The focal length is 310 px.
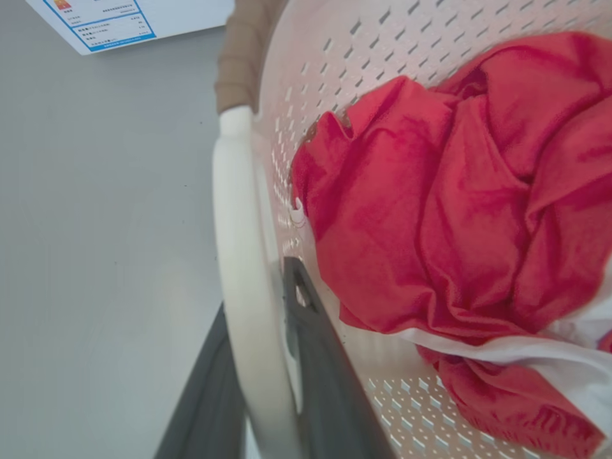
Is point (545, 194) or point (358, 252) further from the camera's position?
point (358, 252)

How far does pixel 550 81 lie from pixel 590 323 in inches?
4.54

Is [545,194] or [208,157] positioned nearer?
[545,194]

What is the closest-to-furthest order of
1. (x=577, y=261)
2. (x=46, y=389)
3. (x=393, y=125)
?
(x=577, y=261), (x=393, y=125), (x=46, y=389)

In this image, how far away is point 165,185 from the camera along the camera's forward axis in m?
0.204

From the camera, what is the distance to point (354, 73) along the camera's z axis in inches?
5.95

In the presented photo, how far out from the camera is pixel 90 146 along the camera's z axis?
0.648 feet

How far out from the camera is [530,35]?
0.162 m

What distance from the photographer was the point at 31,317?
201mm

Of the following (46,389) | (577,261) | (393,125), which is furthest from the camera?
(46,389)

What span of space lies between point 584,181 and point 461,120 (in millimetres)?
61

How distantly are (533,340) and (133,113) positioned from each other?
0.262 m

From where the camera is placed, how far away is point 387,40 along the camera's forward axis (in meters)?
0.139

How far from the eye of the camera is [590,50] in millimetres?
155

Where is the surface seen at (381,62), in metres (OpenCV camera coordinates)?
(0.037, -0.082, 0.152)

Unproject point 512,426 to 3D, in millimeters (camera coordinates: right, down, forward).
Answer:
(97, 93, 152)

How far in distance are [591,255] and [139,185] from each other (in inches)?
9.76

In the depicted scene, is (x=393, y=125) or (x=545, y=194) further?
(x=393, y=125)

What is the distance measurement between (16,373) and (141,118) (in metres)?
0.206

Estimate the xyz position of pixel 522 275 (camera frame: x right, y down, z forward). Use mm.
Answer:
(107, 23, 162)

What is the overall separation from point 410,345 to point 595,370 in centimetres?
10.1

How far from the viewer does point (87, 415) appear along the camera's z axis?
21.2 cm

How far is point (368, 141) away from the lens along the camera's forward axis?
18.7cm
